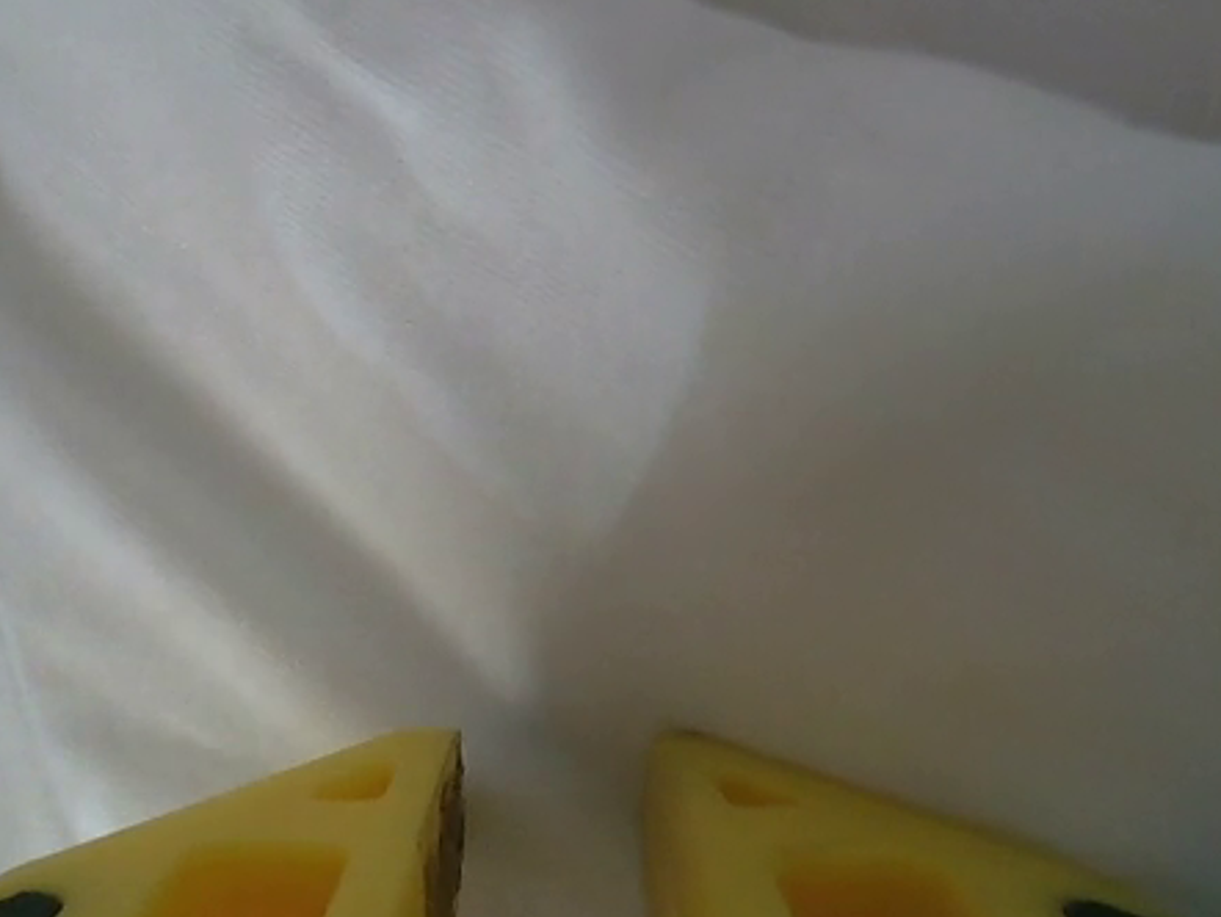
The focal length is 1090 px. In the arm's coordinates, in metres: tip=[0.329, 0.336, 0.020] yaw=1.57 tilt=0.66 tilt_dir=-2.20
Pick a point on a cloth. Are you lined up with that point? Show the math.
Cloth: at (258, 324)
Going straight down, the gripper lands at: (560, 783)
Error right in the picture ≈ -0.031 m
Error up in the picture ≈ 0.039 m
Picture right, in the arm's axes = (cos(yaw), sin(yaw)) = (cos(1.57), sin(1.57)) = (0.001, 1.000)
Picture up, in the arm's axes = (-sin(yaw), cos(yaw)) = (-1.000, 0.001)
Move = error right × picture right + error up × picture up = -0.031 × (0.001, 1.000) + 0.039 × (-1.000, 0.001) = (-0.039, -0.031) m
Target = tip + move = (0.329, 0.336) + (-0.039, -0.031) = (0.290, 0.305) m
Length of the move = √((-0.039)² + (-0.031)²) = 0.050 m
Lined up (within 0.02 m)? 0.050 ≥ 0.02, so no
